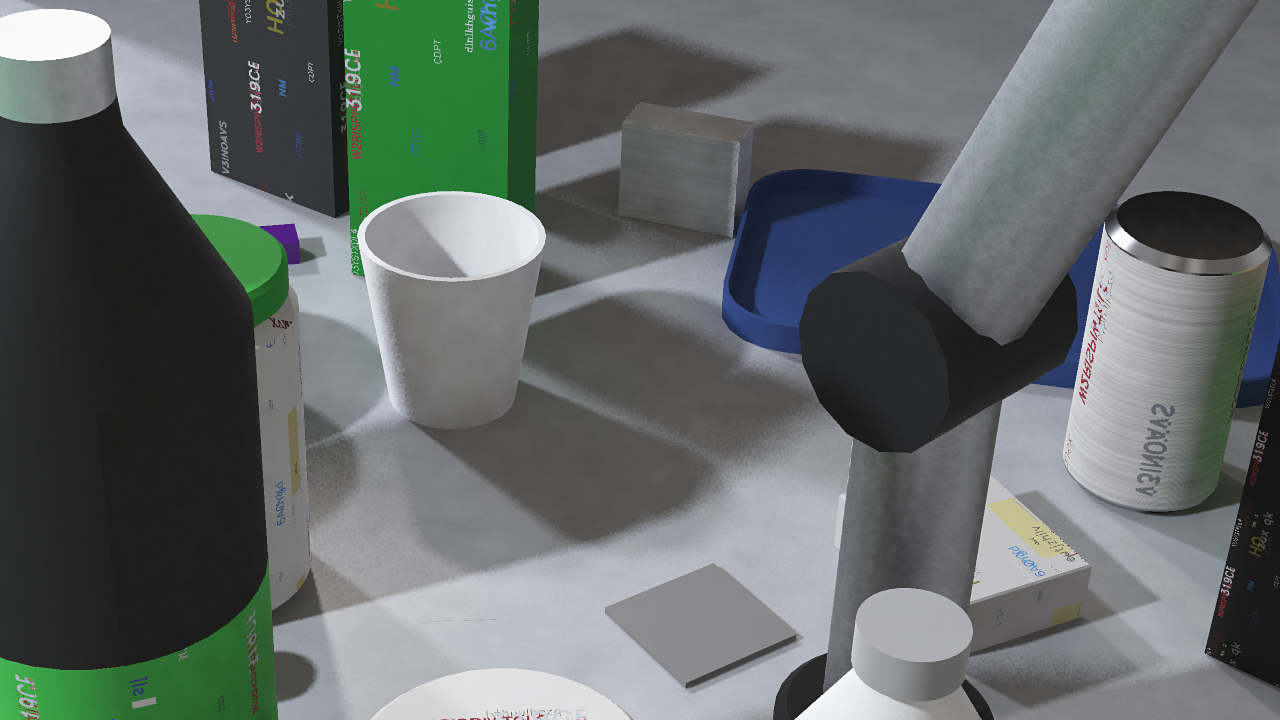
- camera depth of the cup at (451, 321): 87.9 cm.
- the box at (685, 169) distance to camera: 106.4 cm.
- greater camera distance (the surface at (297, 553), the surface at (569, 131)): The surface at (569, 131).
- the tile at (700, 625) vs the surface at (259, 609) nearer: The surface at (259, 609).
